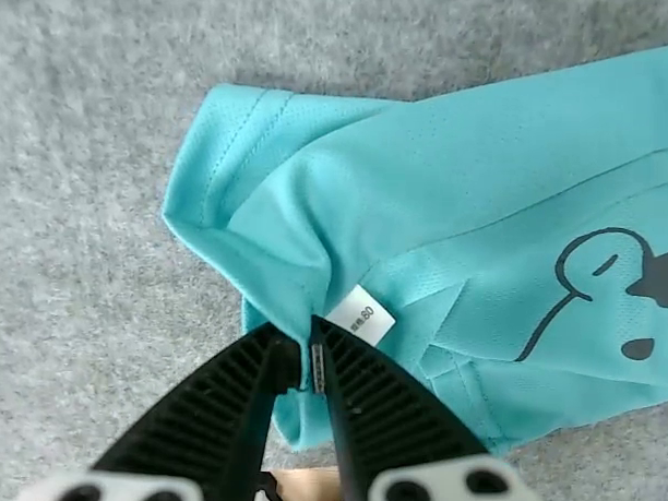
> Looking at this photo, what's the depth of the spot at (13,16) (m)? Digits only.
0.133
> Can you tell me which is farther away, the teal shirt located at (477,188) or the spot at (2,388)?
spot at (2,388)
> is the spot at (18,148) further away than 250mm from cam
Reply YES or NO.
NO
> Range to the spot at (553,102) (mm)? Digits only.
139
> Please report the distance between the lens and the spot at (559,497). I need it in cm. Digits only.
23.7
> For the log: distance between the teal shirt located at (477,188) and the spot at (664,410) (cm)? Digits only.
14.4
